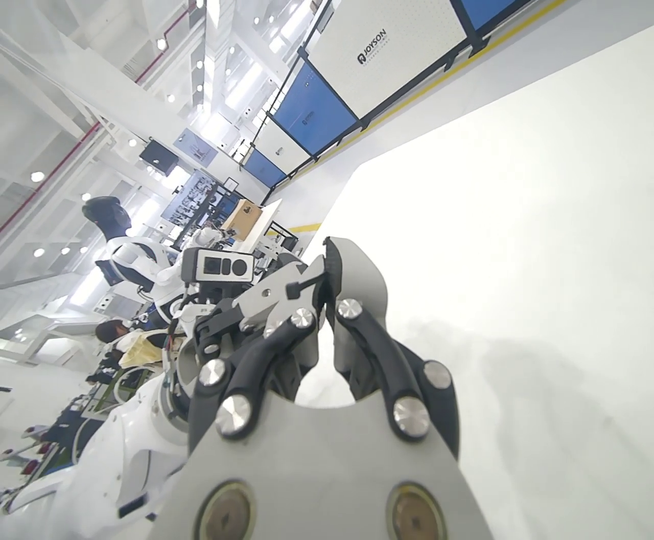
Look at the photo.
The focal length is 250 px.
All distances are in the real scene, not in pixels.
Quick check: how far is the point at [117, 299] from the point at [264, 91]?
5.24 meters

Which would the camera see as farther away: the point at [392, 246] or the point at [117, 299]?
The point at [117, 299]

Tell me if the point at [264, 91] is beyond 9 meters from the camera.
Nope

depth of the point at [496, 296]
0.22 meters

Judging from the image, how far is the point at [496, 296] from the point at [266, 194]?
5.84 meters

Camera-wise, the point at [266, 194] or the point at [497, 439], which is closer?
The point at [497, 439]

